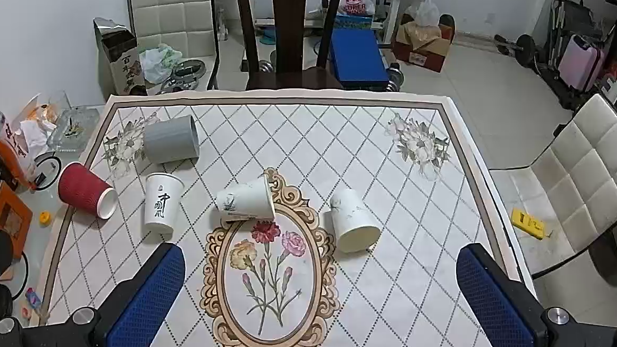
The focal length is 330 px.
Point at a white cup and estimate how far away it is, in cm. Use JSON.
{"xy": [356, 231], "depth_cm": 48.4}
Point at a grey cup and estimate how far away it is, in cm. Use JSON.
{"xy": [169, 140], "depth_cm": 56.5}
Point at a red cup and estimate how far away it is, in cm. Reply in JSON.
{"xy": [84, 190], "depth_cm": 47.2}
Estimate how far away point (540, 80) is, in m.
2.433
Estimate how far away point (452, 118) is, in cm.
77.2
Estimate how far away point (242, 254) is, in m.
0.507
